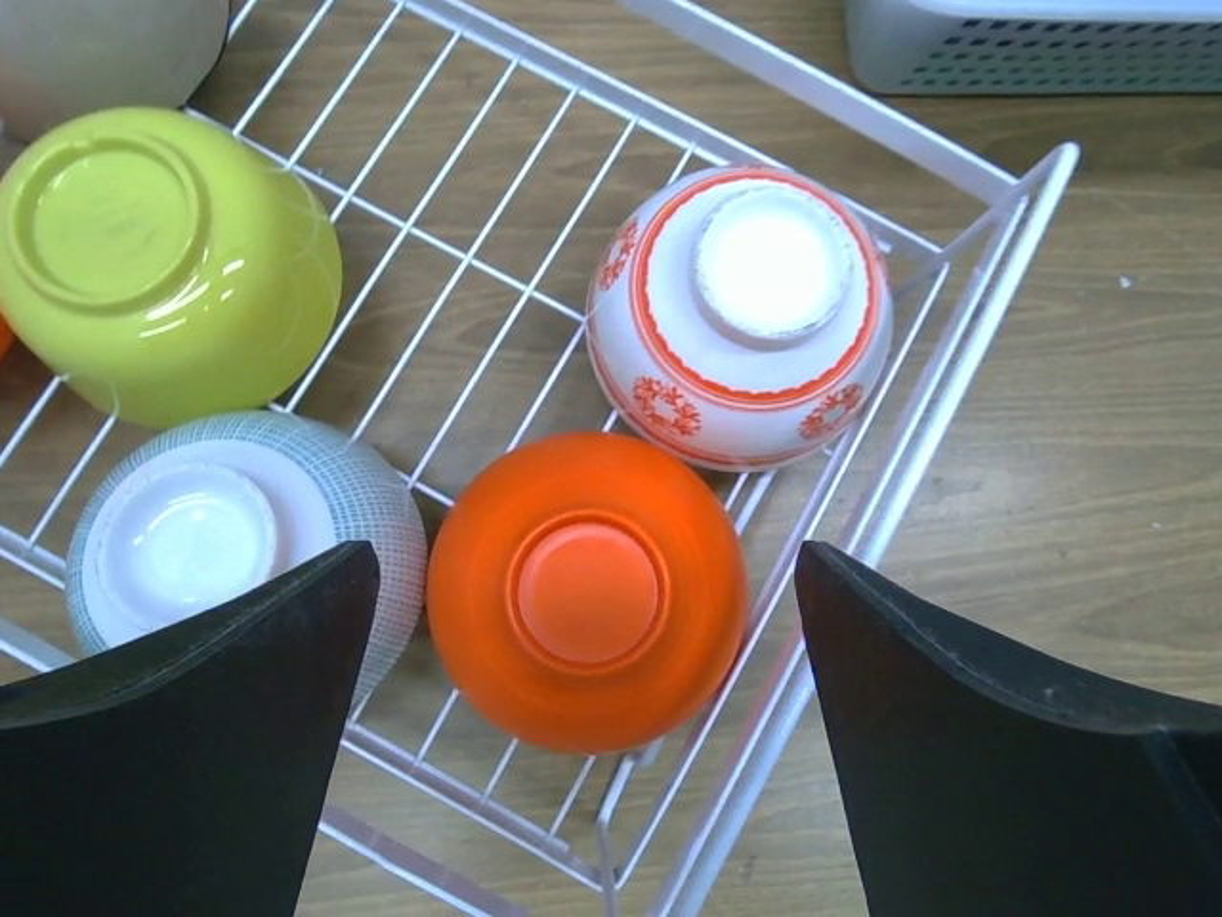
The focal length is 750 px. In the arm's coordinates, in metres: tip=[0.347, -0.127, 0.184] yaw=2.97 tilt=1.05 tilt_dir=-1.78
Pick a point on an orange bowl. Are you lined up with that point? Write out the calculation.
Orange bowl: pixel (587, 572)
Spot straight below the gripper: (579, 574)
Gap right in the image ≈ 0.002 m
Gap up in the image ≈ 0.000 m
Image right, in the arm's axes = (cos(yaw), sin(yaw)) = (cos(2.97), sin(2.97)) = (-0.985, 0.171)
Image up, in the arm's axes = (-sin(yaw), cos(yaw)) = (-0.171, -0.985)
Move = gap right × image right + gap up × image up = 0.002 × (-0.985, 0.171) + 0.000 × (-0.171, -0.985) = (-0.002, 0.000) m
Target = tip + move = (0.347, -0.127) + (-0.002, 0.000) = (0.345, -0.127) m
Length of the move = √((-0.002)² + 0.000²) = 0.002 m
Lined up (within 0.02 m)? 0.002 < 0.02, so yes
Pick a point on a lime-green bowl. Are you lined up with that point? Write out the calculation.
Lime-green bowl: pixel (172, 262)
Spot straight below the gripper: (579, 574)
Gap right in the image ≈ -0.127 m
Gap up in the image ≈ 0.097 m
Image right, in the arm's axes = (cos(yaw), sin(yaw)) = (cos(2.97), sin(2.97)) = (-0.985, 0.171)
Image up, in the arm's axes = (-sin(yaw), cos(yaw)) = (-0.171, -0.985)
Move = gap right × image right + gap up × image up = -0.127 × (-0.985, 0.171) + 0.097 × (-0.171, -0.985) = (0.109, -0.117) m
Target = tip + move = (0.347, -0.127) + (0.109, -0.117) = (0.456, -0.244) m
Length of the move = √(0.109² + (-0.117)²) = 0.160 m
Lined up (within 0.02 m)? 0.160 ≥ 0.02, so no
